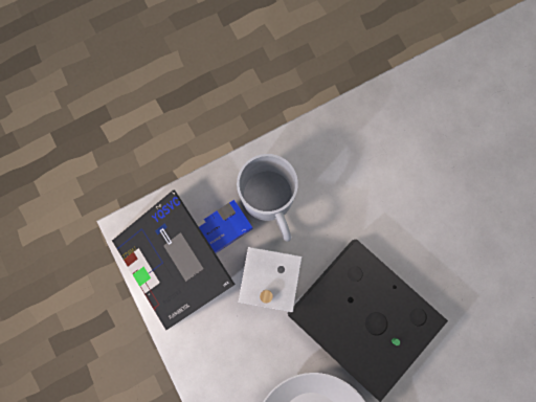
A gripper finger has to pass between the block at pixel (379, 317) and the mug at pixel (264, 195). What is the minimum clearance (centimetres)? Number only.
6.7

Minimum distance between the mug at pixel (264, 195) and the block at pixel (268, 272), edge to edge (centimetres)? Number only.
1.6

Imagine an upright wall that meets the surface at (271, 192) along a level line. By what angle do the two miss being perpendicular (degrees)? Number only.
0

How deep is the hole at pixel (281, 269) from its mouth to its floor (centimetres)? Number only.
1.2

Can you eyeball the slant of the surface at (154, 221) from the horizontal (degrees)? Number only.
24

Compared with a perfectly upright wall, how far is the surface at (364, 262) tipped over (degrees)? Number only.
89

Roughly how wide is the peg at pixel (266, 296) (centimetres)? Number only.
1.6

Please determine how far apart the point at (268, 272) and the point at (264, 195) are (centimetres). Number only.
12.7

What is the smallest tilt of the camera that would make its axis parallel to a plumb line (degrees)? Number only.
8

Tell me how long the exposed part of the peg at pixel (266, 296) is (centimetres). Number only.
1.1

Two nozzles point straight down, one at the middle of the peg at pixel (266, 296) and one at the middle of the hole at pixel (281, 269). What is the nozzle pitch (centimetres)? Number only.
3.7

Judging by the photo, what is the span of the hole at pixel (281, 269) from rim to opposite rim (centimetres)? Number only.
1.0

